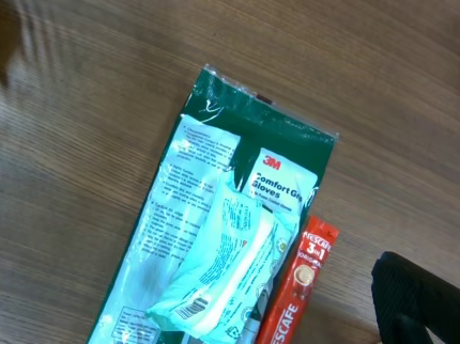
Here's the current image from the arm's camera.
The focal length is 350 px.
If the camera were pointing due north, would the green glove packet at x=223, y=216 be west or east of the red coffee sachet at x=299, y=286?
west
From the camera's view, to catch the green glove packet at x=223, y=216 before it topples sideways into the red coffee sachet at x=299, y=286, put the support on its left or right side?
right
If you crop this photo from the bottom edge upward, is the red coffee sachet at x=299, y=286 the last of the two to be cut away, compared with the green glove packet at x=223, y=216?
no
